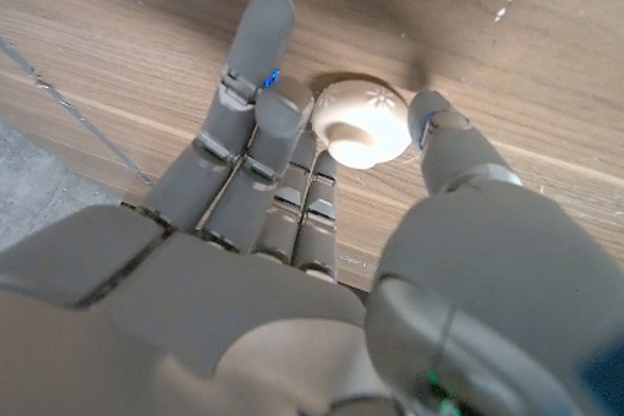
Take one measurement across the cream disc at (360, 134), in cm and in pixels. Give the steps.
Physical span ≈ 4.1 cm
Opposite edges: (356, 78), (364, 168)
Apparent span = sqrt((364 - 356)^2 + (168 - 78)^2) = 90 px
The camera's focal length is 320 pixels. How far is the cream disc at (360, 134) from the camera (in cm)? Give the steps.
Distance from the camera = focal length * physical span / apparent span = 320 * 4.1 / 90 = 14.6 cm
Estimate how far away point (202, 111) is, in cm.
23.5
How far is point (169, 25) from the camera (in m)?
0.166
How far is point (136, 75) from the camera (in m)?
0.223
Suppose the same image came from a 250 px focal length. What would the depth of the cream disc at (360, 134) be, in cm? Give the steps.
Distance from the camera = focal length * physical span / apparent span = 250 * 4.1 / 90 = 11.4 cm
